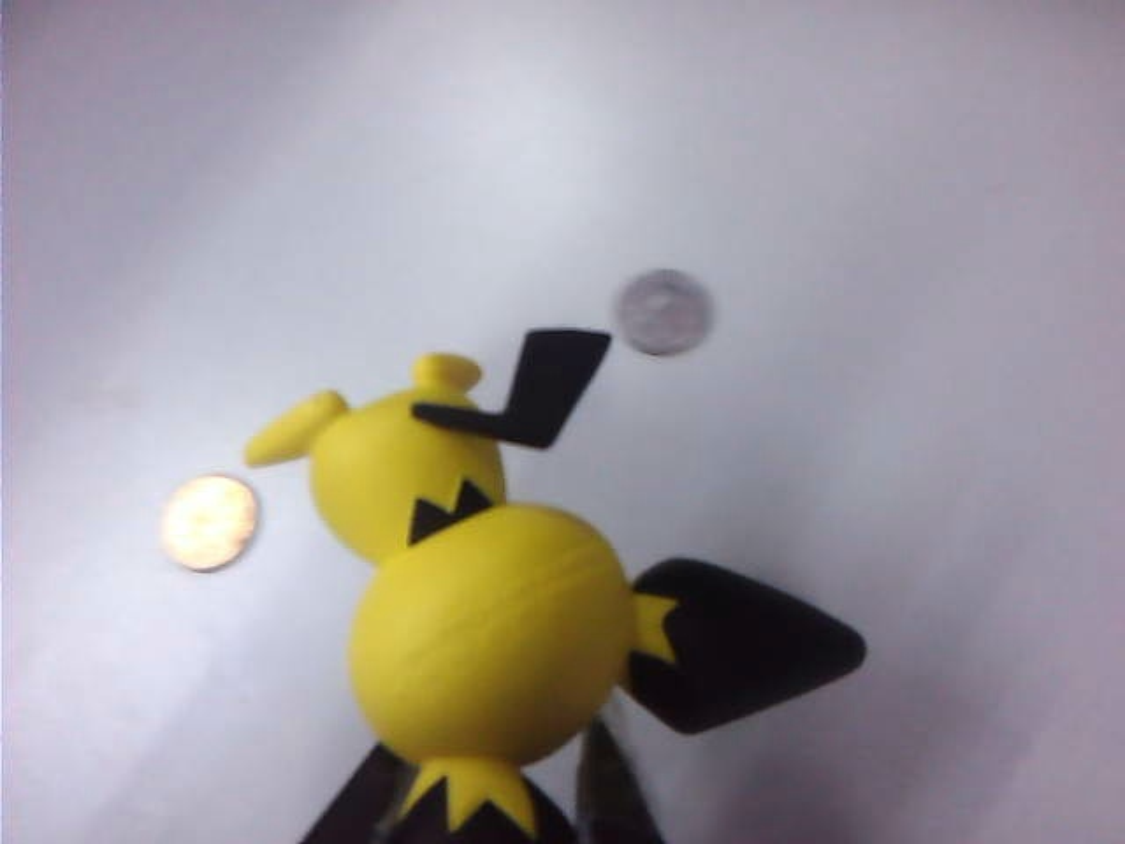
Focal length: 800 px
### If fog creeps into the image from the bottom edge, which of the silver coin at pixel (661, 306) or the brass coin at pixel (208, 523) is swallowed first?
The brass coin.

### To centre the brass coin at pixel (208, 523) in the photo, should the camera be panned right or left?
Left.

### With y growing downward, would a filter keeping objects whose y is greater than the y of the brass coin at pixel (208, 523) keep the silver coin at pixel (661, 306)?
No.

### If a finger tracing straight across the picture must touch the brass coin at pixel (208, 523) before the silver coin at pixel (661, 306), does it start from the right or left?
Left.

